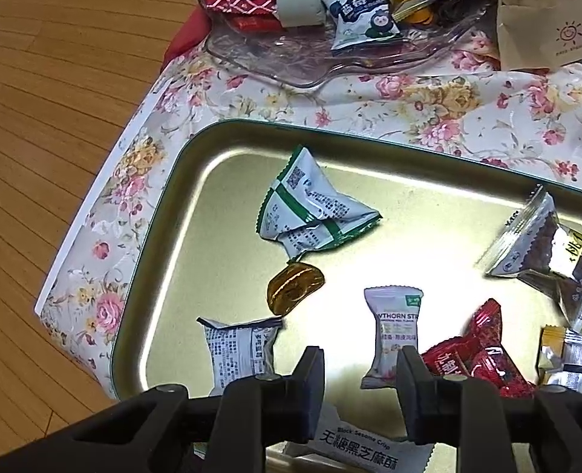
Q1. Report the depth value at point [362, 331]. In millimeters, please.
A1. Roughly 272 millimeters.

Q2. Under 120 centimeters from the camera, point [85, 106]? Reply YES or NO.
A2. YES

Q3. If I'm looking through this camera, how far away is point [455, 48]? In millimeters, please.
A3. That's 300 millimeters.

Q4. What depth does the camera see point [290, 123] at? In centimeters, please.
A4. 29.1 centimeters.

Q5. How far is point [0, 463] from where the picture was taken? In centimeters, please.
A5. It's roughly 6.1 centimeters from the lens.

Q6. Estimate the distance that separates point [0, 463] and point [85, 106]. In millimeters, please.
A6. It's about 875 millimeters.

